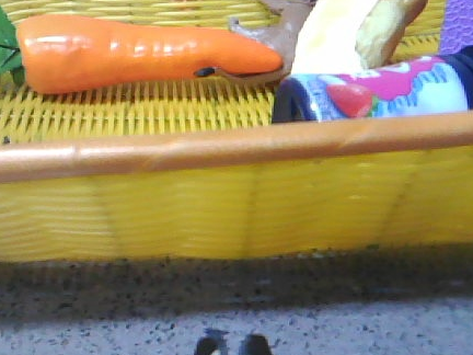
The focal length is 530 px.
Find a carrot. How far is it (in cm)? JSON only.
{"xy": [71, 53], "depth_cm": 28.7}
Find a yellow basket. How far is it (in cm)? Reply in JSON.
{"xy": [110, 173], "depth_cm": 13.7}
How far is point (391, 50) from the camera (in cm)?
27.9
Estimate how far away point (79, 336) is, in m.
0.17
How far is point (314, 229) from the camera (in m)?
0.17
